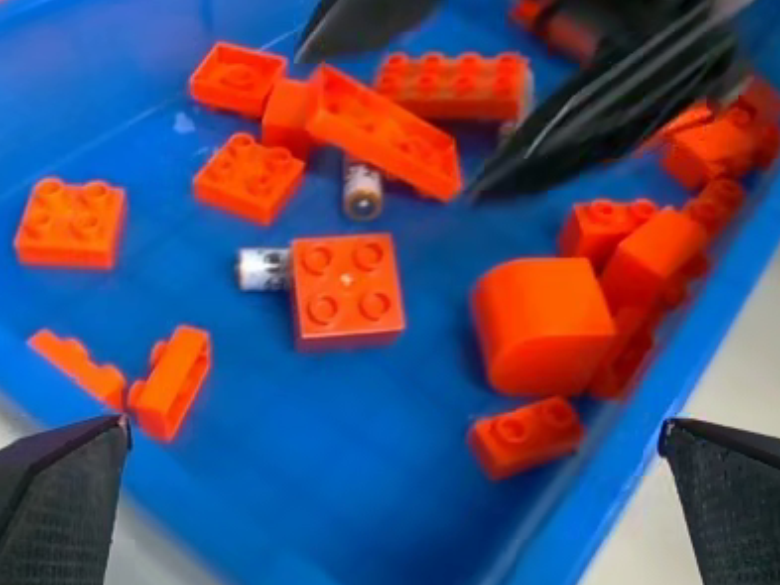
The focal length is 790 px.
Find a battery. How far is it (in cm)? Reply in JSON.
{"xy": [362, 181], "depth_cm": 27.6}
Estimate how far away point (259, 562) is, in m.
0.141
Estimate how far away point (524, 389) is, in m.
0.239
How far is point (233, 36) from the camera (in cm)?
32.1
